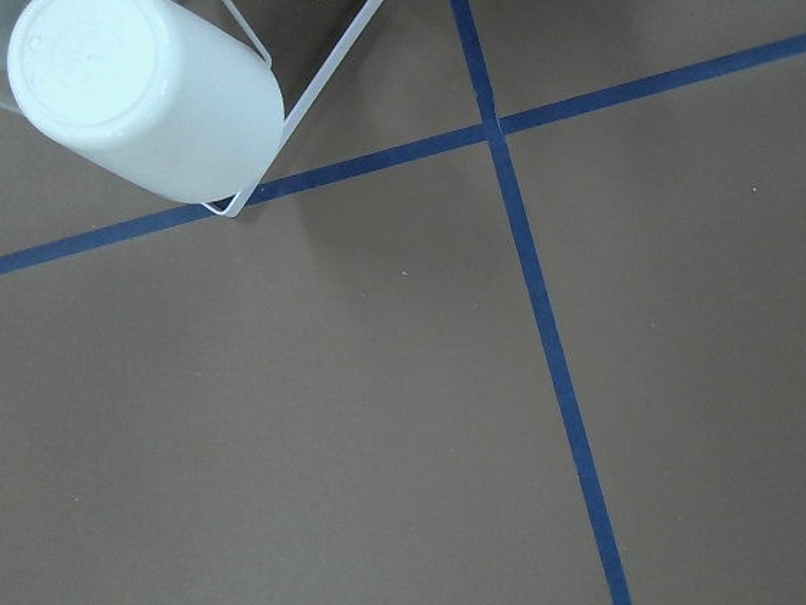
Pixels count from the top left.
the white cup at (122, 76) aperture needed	6 cm.
